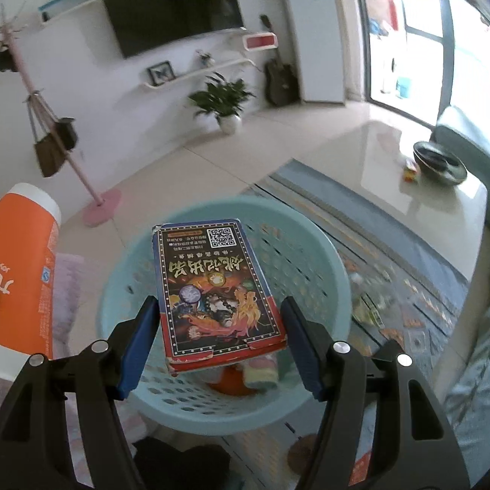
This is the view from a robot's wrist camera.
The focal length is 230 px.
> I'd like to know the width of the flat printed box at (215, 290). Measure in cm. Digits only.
6.0
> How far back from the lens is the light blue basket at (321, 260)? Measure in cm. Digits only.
21.5
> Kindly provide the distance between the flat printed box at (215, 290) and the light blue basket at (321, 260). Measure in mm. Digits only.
139
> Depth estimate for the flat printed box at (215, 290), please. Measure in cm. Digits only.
12.1
